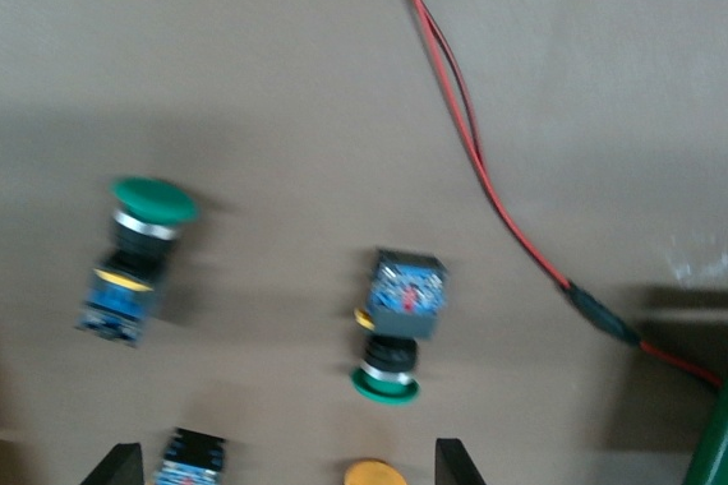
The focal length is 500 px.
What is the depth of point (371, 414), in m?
0.30
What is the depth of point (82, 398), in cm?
29.5
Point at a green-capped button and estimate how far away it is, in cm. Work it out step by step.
Pixel: (156, 202)
Edges: (115, 196), (195, 207)
Apparent span = sqrt((195 - 115)**2 + (207 - 196)**2) = 81 px
Real span ~ 3.6 cm
Distance = focal length * real span / apparent span = 500 * 3.6 / 81 = 22.2 cm
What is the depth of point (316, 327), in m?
0.28
